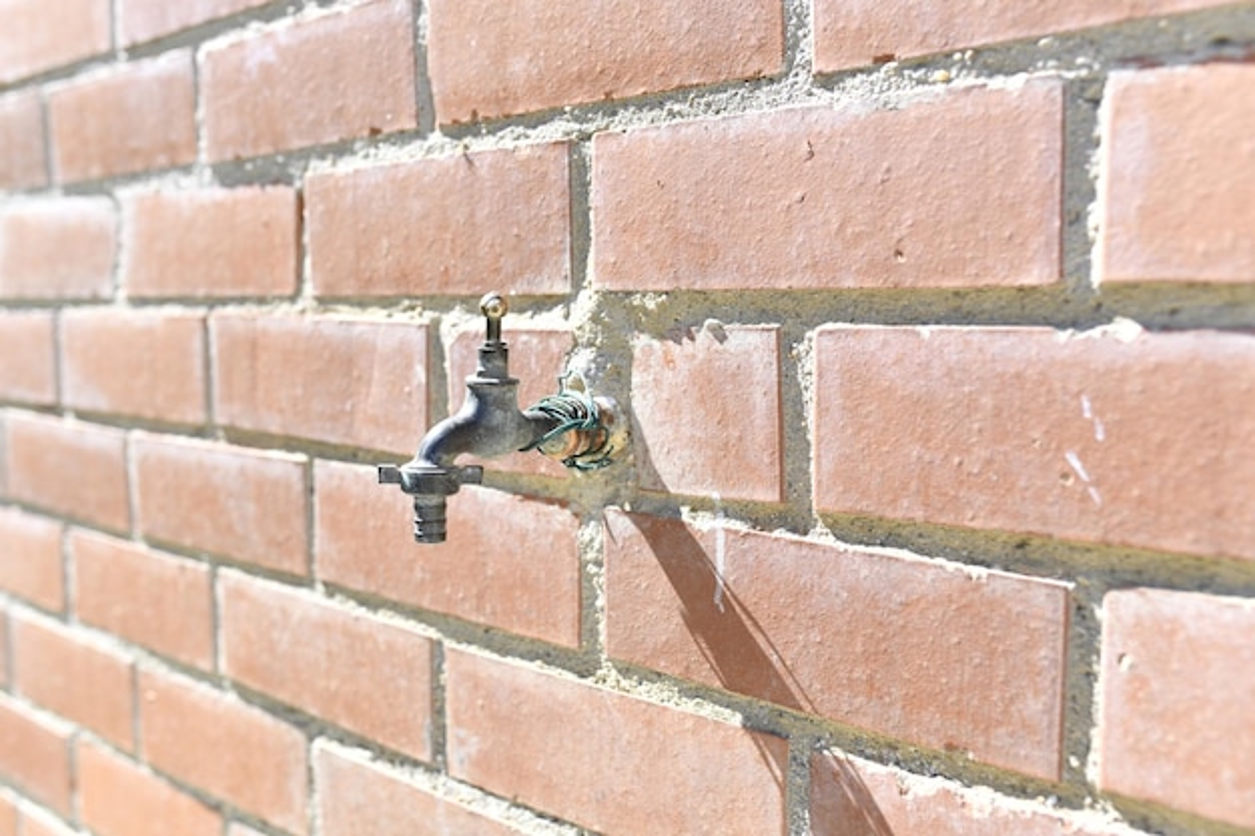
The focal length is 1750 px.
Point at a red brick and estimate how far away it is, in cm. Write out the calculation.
Location: (837, 195)
Endpoints: (596, 215), (1057, 179)
Span in pixels = √((1057 - 596)² + (215 - 179)²) = 462 px
Real span ≈ 17.2 cm
Depth = focal length × real span / span in pixels = 1750 × 17.2 / 462 = 65.2 cm
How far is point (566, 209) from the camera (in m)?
0.742
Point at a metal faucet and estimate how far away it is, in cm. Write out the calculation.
Location: (484, 434)
Endpoints: (413, 504), (562, 395)
Span in pixels = √((562 - 413)² + (504 - 395)²) = 185 px
Real span ≈ 7.1 cm
Depth = focal length × real span / span in pixels = 1750 × 7.1 / 185 = 67.2 cm
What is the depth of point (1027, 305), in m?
0.615
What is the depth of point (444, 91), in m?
0.792
